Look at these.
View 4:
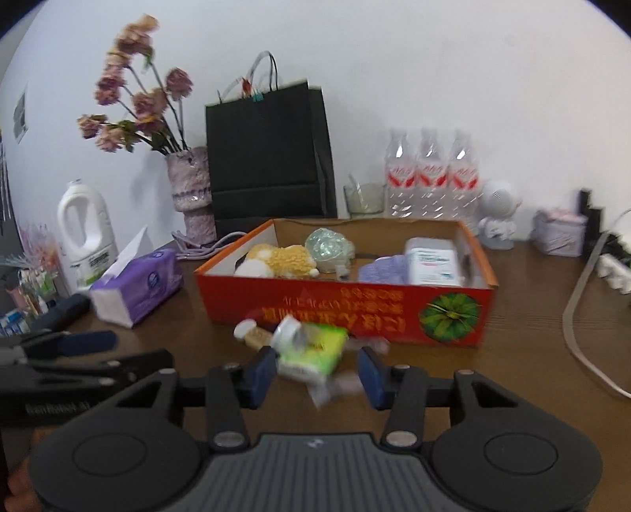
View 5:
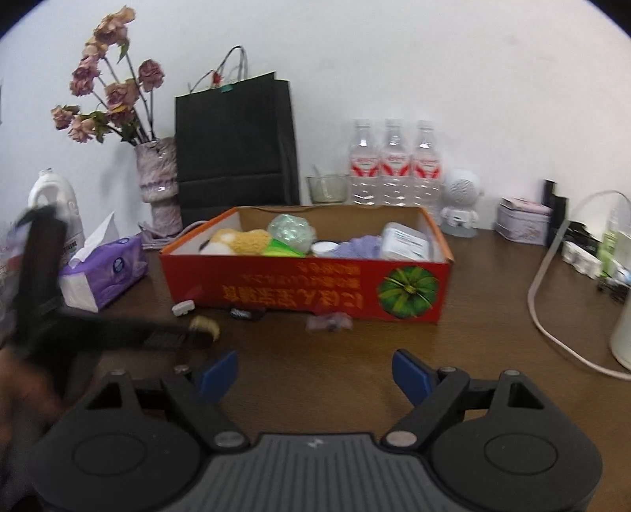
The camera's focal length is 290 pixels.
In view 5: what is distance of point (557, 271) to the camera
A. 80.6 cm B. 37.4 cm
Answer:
B
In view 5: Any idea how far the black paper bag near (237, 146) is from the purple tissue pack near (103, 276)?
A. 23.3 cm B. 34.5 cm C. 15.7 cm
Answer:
B
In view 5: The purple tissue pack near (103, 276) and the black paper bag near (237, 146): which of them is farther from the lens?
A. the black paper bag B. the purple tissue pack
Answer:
A
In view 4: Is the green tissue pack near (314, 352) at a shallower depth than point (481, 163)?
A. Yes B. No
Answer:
A
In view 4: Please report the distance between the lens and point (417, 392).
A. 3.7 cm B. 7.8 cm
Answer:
B
